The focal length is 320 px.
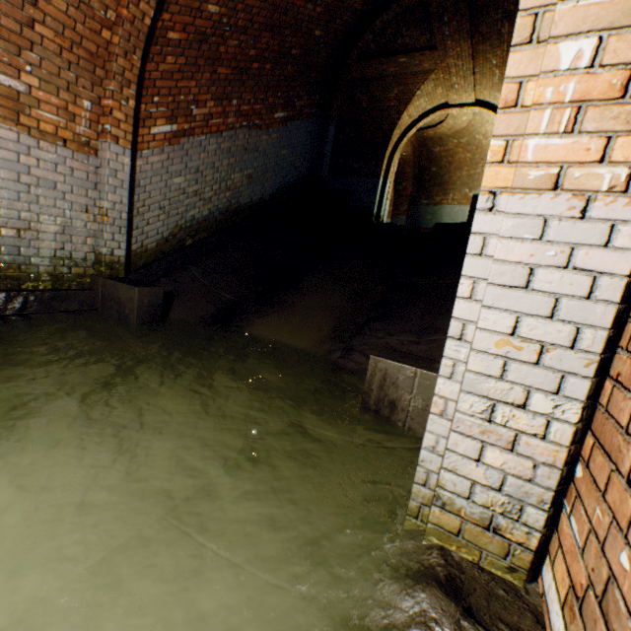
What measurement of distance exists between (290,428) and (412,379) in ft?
3.60

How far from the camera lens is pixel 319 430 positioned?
261cm

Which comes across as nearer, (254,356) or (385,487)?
(385,487)

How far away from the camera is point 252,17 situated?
15.4ft

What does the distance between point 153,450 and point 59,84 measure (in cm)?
378

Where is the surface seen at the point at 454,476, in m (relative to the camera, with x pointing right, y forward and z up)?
(0.54, 1.23, -0.63)

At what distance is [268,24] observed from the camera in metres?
5.02

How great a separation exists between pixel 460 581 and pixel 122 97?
5.02 metres

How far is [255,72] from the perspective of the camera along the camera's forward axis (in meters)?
5.38

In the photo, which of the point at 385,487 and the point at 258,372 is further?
the point at 258,372

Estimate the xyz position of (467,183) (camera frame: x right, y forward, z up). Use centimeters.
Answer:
(684, 1416, 591)

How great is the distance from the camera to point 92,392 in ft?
9.29

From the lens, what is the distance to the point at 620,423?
88 cm

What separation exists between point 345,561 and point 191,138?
5.39 metres

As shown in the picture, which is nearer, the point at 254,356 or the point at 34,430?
the point at 34,430

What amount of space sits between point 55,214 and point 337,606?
4.37m

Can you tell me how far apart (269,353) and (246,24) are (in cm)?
491

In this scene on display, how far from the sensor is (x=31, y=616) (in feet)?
3.71

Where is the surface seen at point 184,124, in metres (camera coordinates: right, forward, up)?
(-1.89, 4.57, 2.76)

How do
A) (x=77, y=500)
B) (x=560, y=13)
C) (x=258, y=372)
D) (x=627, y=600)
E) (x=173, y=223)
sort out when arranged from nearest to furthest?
(x=627, y=600) → (x=560, y=13) → (x=77, y=500) → (x=258, y=372) → (x=173, y=223)

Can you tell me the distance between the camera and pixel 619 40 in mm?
794

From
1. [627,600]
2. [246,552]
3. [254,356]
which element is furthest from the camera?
[254,356]

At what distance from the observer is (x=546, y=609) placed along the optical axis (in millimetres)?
1047
